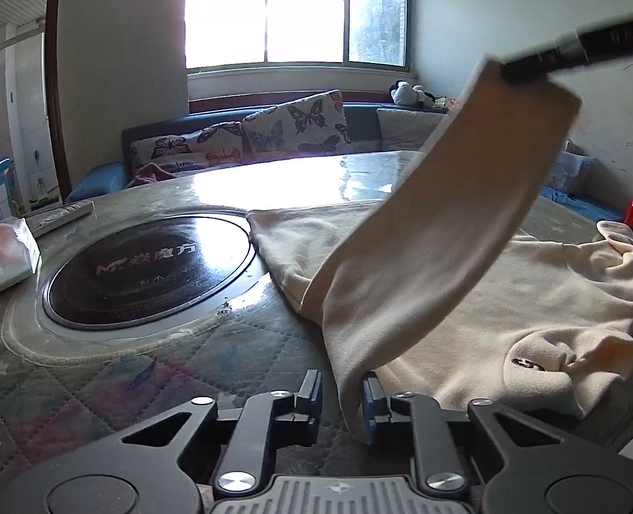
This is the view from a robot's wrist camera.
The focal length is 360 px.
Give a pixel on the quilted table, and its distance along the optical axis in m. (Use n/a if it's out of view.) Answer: x=99, y=386, 0.190 m
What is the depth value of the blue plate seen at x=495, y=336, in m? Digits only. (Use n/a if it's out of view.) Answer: n/a
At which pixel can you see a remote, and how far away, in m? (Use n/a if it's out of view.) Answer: x=58, y=217, 0.466 m
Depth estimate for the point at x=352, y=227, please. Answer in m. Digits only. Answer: 0.380
